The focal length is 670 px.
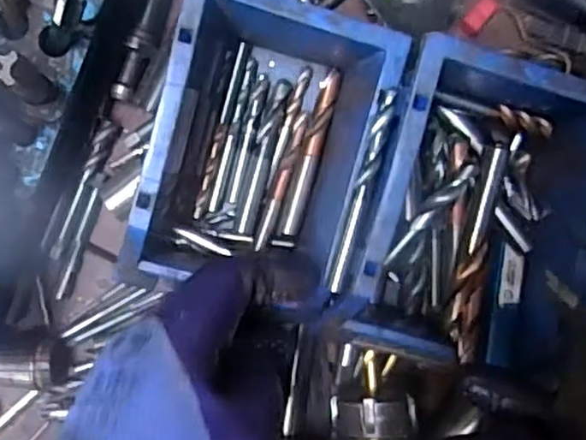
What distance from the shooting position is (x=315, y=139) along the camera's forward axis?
0.369 metres

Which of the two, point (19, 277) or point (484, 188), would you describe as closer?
point (484, 188)

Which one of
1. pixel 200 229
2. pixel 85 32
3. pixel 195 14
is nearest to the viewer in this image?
pixel 195 14

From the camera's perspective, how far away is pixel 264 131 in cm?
36.8

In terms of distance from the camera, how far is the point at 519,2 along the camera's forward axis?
1.413 feet

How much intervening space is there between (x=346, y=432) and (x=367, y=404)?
2.1cm

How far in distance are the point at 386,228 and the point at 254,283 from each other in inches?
2.52

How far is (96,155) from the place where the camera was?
38.0 centimetres

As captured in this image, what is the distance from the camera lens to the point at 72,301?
1.280 ft

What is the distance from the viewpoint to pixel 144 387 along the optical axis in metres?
0.232

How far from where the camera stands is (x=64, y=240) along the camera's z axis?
14.93 inches

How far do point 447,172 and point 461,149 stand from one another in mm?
14

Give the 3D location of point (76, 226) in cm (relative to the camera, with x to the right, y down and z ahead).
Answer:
(-12.8, 0.4, 38.0)

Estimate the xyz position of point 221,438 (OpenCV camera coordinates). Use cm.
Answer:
(-2.6, 7.7, 23.2)

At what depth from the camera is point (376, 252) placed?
11.89 inches

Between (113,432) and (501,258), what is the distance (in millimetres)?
213

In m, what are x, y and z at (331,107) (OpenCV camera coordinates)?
(0.019, -0.061, 0.372)

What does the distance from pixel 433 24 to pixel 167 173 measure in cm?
17.3

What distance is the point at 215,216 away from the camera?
1.237 feet

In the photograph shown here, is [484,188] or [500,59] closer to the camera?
[500,59]

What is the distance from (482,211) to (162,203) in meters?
0.162

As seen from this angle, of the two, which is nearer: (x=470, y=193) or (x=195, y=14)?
(x=195, y=14)

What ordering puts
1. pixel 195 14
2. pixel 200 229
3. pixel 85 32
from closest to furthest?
pixel 195 14
pixel 85 32
pixel 200 229
